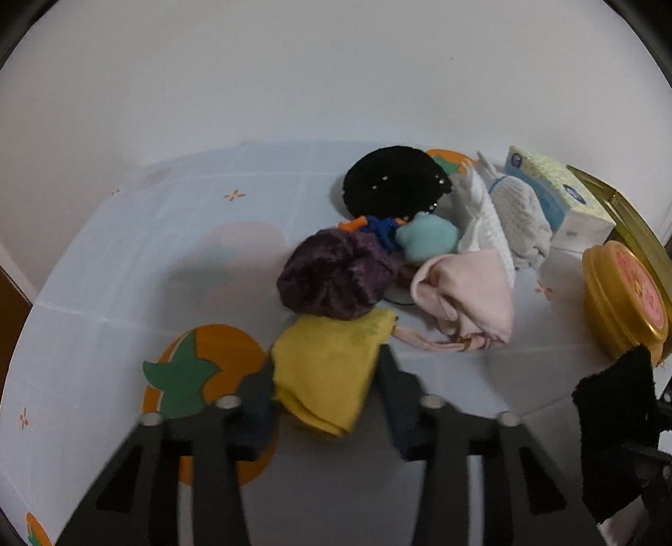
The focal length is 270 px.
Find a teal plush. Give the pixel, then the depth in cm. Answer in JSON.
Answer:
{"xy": [428, 239], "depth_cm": 15.4}

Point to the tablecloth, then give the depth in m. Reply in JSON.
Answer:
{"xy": [122, 267], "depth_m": 0.172}

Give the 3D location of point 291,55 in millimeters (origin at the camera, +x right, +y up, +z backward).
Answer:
(-51, 271, -244)

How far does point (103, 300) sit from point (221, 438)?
0.584 ft

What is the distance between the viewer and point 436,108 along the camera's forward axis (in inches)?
11.40

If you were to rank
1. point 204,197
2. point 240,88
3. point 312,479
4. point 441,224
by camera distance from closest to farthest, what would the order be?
point 312,479
point 441,224
point 204,197
point 240,88

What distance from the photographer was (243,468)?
9.1cm

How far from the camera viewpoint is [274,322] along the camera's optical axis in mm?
147

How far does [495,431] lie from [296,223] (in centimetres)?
18.9

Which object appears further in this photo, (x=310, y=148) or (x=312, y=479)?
(x=310, y=148)

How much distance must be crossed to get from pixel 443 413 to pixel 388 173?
6.60 inches

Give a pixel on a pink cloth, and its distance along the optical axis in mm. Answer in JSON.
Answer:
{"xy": [467, 298], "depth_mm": 119}

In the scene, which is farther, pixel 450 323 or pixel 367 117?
pixel 367 117

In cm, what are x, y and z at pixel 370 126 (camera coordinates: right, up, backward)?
(4.9, 20.0, -32.2)

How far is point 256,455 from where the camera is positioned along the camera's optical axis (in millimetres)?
65

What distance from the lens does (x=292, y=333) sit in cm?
12.2

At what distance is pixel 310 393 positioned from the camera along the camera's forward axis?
0.321 ft

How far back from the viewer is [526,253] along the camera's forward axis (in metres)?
0.148

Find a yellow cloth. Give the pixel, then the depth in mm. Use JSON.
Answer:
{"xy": [329, 371], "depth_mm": 106}

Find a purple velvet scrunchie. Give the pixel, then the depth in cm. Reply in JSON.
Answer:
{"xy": [338, 280], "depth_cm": 12.5}

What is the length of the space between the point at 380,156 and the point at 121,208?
11.69 inches

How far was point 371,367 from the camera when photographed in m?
0.111
